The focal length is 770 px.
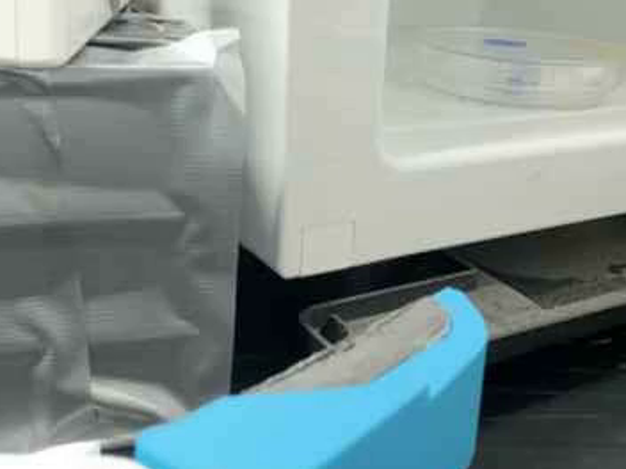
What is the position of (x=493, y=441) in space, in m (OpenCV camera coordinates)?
(0.053, 0.061, 0.230)

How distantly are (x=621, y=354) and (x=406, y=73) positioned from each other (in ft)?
0.553

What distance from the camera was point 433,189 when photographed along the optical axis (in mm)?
252

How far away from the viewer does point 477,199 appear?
10.40 inches

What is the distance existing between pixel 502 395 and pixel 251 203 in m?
0.102

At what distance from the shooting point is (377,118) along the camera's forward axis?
9.12 inches

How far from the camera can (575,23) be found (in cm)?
49.9

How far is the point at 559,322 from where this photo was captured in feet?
0.857

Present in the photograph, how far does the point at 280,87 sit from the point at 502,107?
143 mm

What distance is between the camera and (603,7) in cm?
47.9

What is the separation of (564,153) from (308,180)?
10.8cm

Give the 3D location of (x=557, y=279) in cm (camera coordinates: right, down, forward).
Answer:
(9.8, 1.8, 30.8)

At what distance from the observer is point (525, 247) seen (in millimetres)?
335

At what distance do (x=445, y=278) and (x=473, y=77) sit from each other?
0.100 m

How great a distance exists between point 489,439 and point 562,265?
0.114 m

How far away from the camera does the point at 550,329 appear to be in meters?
0.261

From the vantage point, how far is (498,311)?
278 millimetres

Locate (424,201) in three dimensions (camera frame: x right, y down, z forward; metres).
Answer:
(0.037, -0.011, 0.252)
